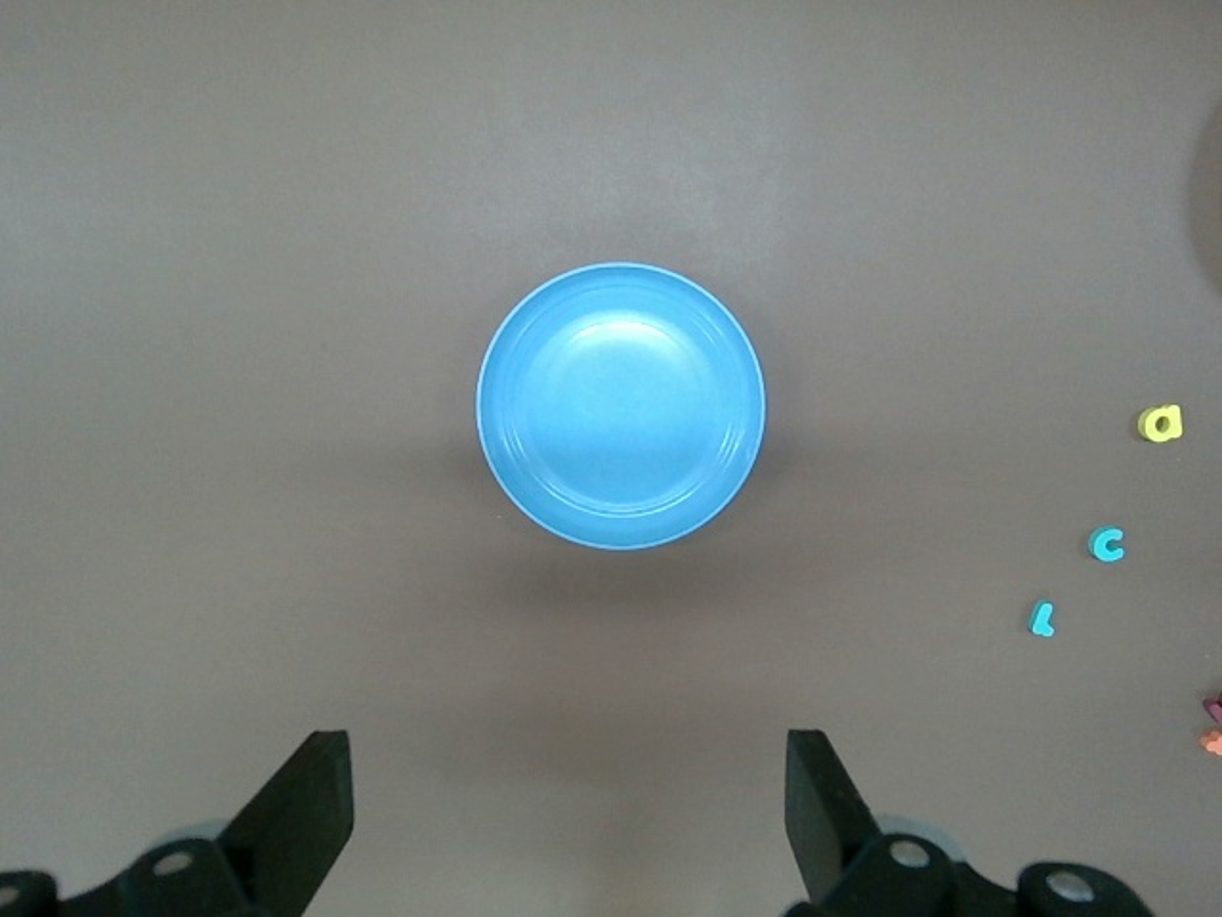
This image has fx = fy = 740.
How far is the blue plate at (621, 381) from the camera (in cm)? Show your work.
Real size ≈ 19.7 cm
Edge pixels: (478, 406), (764, 406)
Apparent size = 764 - 478 = 286 px
Depth = focal length · real size / apparent size = 740 · 19.7 / 286 = 51.0 cm
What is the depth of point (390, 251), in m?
0.512
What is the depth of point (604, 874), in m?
0.611
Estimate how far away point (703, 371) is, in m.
0.517
